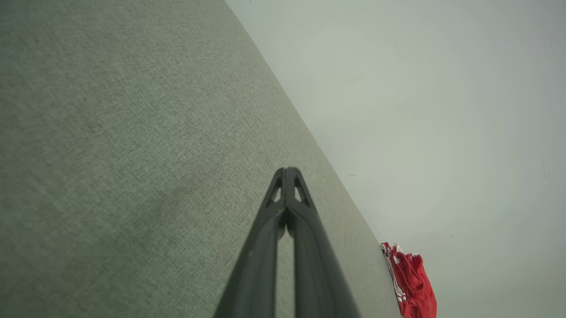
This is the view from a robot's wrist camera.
Looking at this photo, what's the depth of the surface at column 69, row 13 in mm? Roughly 129 mm
What is the depth value of the surface at column 54, row 11 in mm? Roughly 121 mm
what depth is the surface at column 86, row 15 at
Give it in mm. Roughly 138 mm
Please give distance of the surface at column 69, row 13 from the surface at column 86, row 15. Give it in mm. Roughly 11 mm
